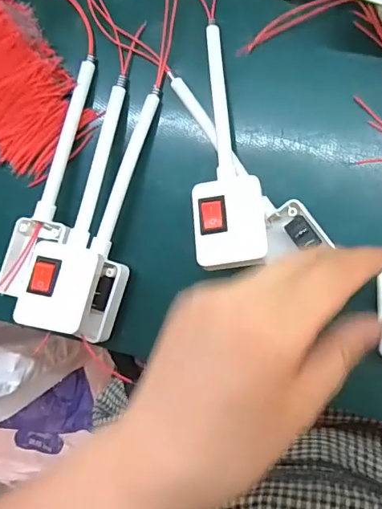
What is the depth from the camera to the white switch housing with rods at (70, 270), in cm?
27.5
